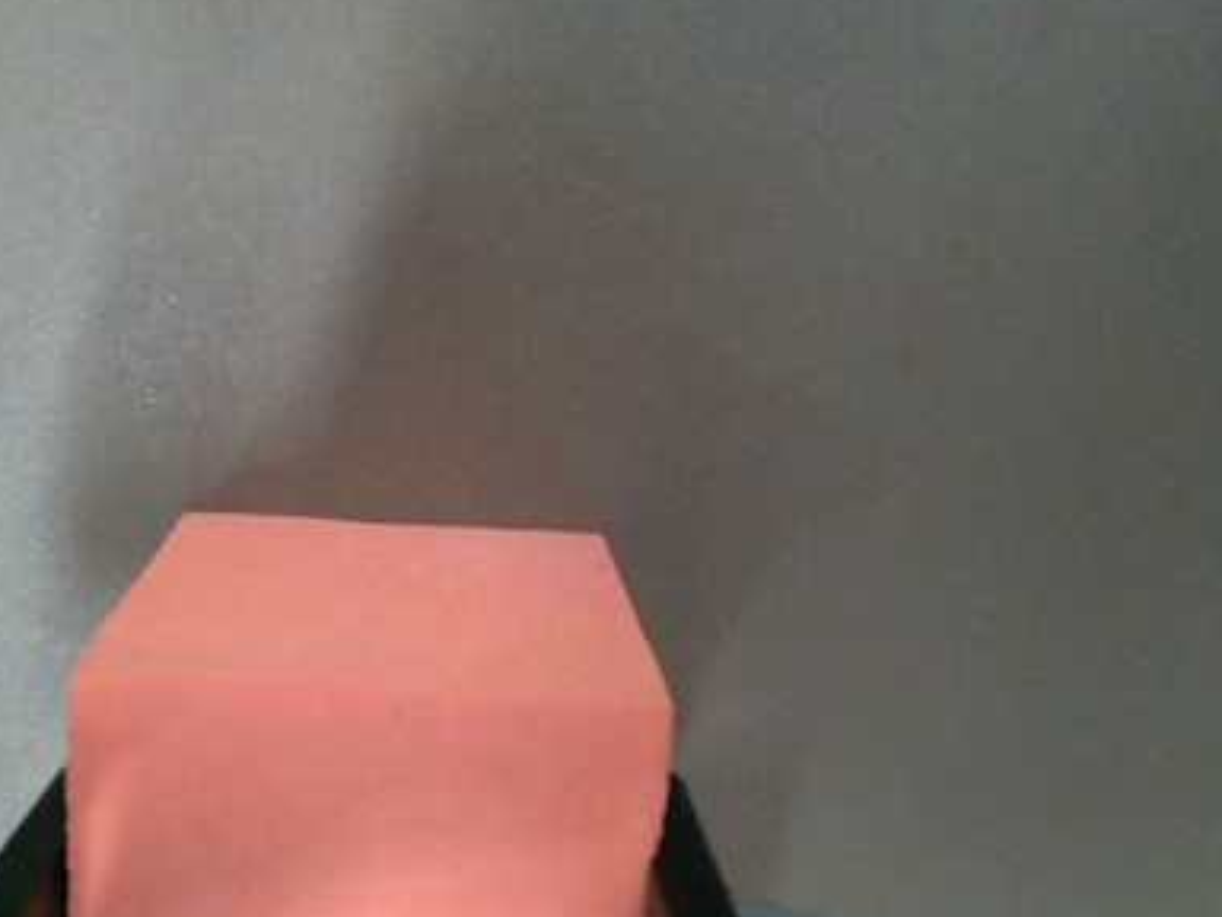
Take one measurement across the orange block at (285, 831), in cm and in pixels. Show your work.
Physical size ≈ 6.1 cm
Opposite edges: (71, 831), (657, 831)
Size in the image = 657 - 71 = 586 px
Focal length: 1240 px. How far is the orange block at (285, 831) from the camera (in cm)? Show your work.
Depth = focal length × physical size / size in the image = 1240 × 6.1 / 586 = 12.9 cm
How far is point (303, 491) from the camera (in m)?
0.182
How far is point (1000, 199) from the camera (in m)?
0.177
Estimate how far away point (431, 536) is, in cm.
17.8
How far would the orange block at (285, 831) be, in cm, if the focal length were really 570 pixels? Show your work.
Depth = focal length × physical size / size in the image = 570 × 6.1 / 586 = 5.9 cm
